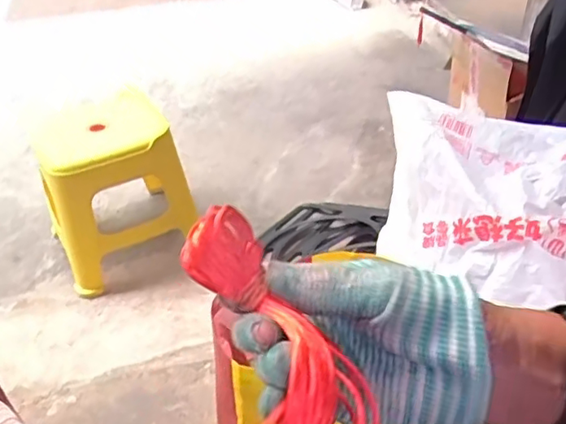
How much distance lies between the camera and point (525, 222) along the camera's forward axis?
712 millimetres

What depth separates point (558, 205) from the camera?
74.9 cm

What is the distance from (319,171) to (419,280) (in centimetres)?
105.5

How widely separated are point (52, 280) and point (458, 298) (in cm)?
106.5

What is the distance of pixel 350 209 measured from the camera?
122.2 centimetres

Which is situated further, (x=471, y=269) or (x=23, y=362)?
(x=23, y=362)

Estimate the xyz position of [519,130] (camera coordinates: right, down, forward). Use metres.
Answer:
(0.352, -0.122, 0.872)

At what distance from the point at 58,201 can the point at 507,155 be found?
2.502ft

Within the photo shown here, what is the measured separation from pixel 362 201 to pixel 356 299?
0.963 metres

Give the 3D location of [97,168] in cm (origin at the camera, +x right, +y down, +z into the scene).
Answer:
(-33.0, -7.7, 104.0)

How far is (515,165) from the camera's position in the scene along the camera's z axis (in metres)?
0.835

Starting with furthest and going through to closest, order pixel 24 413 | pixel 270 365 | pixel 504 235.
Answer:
pixel 24 413 → pixel 504 235 → pixel 270 365

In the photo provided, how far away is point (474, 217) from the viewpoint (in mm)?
749

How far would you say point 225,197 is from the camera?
1383 mm

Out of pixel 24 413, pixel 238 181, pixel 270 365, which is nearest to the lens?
pixel 270 365

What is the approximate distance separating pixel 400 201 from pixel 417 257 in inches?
3.67

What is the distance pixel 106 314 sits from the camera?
107.7 cm

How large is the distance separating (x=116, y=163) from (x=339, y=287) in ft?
2.745

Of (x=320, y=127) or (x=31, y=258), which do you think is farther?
(x=320, y=127)

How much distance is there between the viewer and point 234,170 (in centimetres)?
144.9

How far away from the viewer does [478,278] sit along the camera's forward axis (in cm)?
75.1

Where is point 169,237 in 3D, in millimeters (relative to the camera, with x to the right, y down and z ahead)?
(-231, 52, 1194)

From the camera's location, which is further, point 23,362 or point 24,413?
point 23,362
